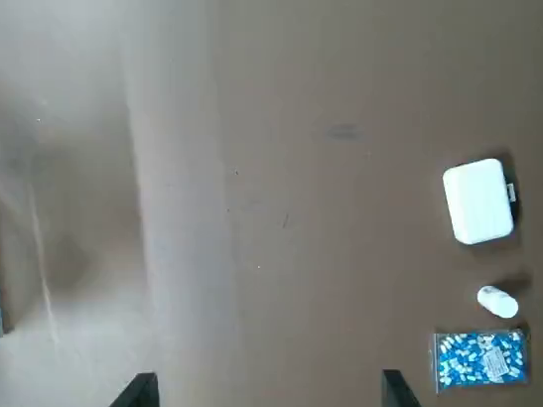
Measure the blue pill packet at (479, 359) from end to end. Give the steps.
Actual size ≈ 13.6 cm
Endpoints: (434, 362), (526, 357)
Size in the image = √((526 - 434)² + (362 - 357)²) = 92 px
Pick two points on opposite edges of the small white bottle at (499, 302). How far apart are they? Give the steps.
Actual size ≈ 5.8 cm
Endpoints: (480, 290), (515, 313)
Size in the image = √((515 - 480)² + (313 - 290)²) = 42 px
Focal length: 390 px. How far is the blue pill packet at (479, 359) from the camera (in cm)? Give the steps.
Distance = focal length × actual size / size in the image = 390 × 13.6 / 92 = 57.7 cm
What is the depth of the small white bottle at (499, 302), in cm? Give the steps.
Distance = focal length × actual size / size in the image = 390 × 5.8 / 42 = 53.9 cm
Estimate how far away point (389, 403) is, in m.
0.126
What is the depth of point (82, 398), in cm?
60.7
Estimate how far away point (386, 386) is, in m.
0.131
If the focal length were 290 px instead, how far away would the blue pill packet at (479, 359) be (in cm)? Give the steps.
Distance = focal length × actual size / size in the image = 290 × 13.6 / 92 = 42.9 cm
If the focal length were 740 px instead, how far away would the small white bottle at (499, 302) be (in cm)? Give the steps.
Distance = focal length × actual size / size in the image = 740 × 5.8 / 42 = 102.2 cm
